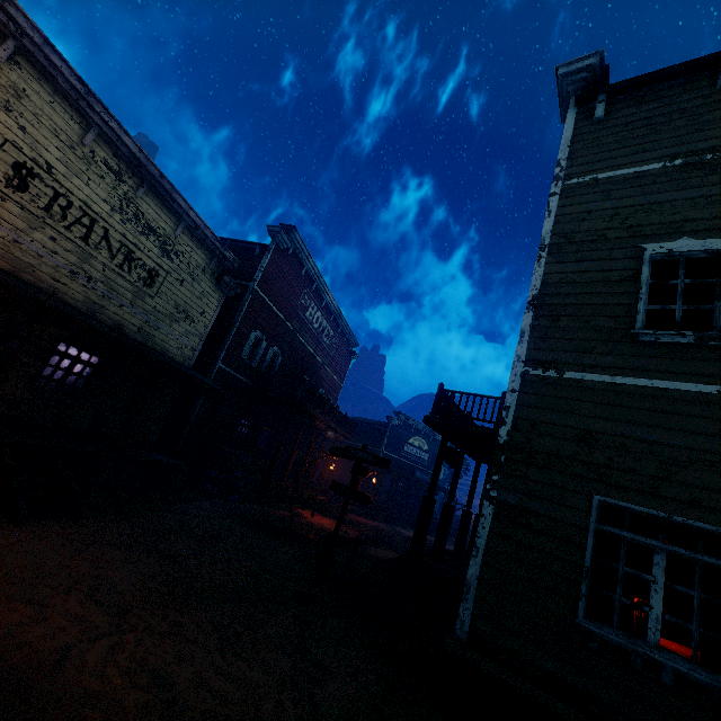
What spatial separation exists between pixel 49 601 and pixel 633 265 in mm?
9414

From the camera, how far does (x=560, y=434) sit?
525 centimetres

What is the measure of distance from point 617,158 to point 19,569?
11583 millimetres

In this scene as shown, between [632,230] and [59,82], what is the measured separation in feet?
40.3

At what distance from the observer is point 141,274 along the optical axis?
11312mm

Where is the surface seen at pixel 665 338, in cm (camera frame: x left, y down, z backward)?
(-424, -31, -502)

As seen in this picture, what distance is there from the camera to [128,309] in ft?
36.7

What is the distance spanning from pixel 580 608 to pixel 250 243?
17740 millimetres

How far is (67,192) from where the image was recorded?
8.97 meters

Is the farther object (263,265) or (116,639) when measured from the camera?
(263,265)

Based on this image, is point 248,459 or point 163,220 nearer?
point 163,220

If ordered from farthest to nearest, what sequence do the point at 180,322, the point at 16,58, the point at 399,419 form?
the point at 399,419, the point at 180,322, the point at 16,58

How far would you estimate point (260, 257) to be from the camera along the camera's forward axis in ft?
56.8

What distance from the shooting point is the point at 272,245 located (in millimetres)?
17438

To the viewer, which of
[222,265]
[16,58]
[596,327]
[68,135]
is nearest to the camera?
[596,327]

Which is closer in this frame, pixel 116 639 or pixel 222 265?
pixel 116 639

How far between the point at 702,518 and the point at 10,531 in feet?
32.2

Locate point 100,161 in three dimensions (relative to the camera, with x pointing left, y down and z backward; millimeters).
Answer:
(6843, -5240, -9500)

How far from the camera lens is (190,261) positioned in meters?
13.0

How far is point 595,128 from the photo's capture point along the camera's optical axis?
7.16 metres

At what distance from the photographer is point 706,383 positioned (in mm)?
4625

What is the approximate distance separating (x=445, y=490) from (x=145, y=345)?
30747mm

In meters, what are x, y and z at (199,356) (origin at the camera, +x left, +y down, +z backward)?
(7.12, -0.17, -15.99)
